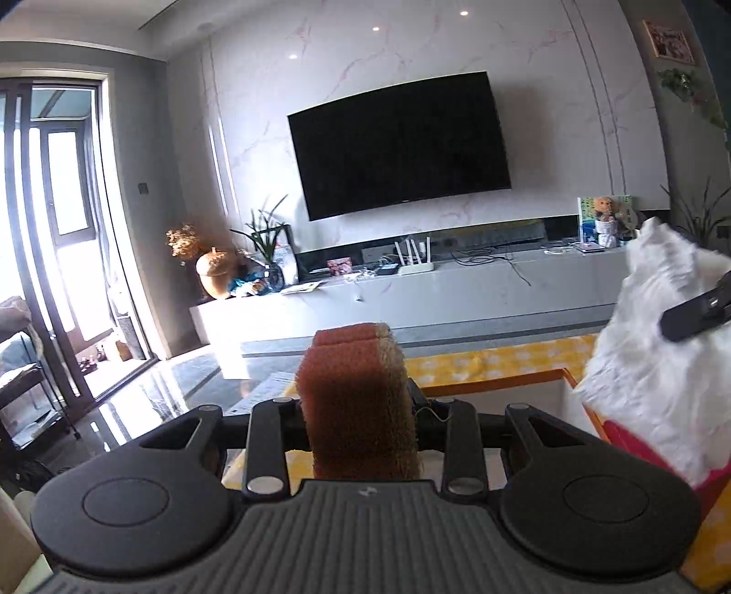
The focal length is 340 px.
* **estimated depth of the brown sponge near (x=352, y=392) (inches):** 3.6
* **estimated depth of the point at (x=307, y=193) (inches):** 76.9
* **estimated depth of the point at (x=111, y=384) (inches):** 75.5
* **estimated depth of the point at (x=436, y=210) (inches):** 75.4
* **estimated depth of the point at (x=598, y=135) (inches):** 59.0
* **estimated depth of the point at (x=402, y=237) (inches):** 79.5
